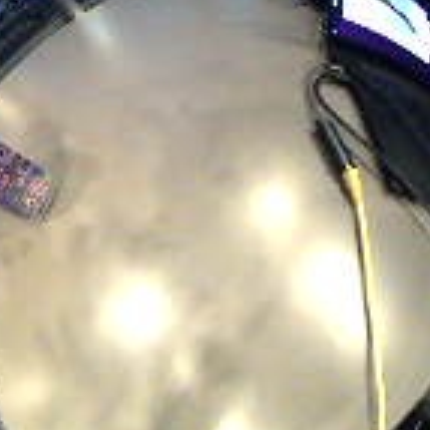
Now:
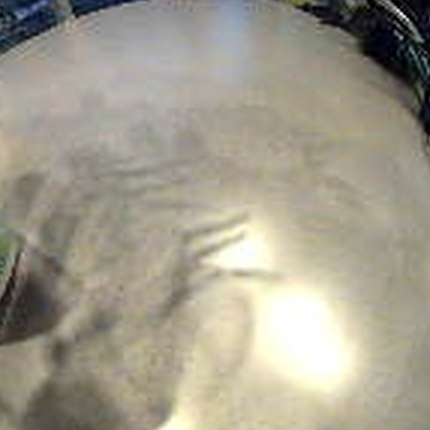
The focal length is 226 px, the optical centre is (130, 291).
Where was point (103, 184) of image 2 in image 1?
[77, 155]
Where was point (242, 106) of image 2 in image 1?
[140, 102]
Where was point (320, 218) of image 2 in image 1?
[157, 150]
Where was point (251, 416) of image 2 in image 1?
[117, 223]
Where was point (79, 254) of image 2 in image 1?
[68, 182]
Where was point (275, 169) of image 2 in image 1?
[142, 134]
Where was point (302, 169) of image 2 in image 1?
[156, 130]
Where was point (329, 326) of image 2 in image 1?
[150, 190]
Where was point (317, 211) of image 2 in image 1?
[156, 147]
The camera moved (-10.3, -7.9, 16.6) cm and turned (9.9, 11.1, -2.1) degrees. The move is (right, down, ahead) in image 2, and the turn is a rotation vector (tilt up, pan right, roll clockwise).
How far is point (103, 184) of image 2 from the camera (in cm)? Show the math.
In image 1: (77, 155)
Lens distortion: too large to triangulate
Depth by eye ≈ 11.2 cm
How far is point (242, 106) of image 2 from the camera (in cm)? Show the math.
In image 1: (140, 102)
Lens distortion: too large to triangulate
Depth by eye ≈ 11.3 cm
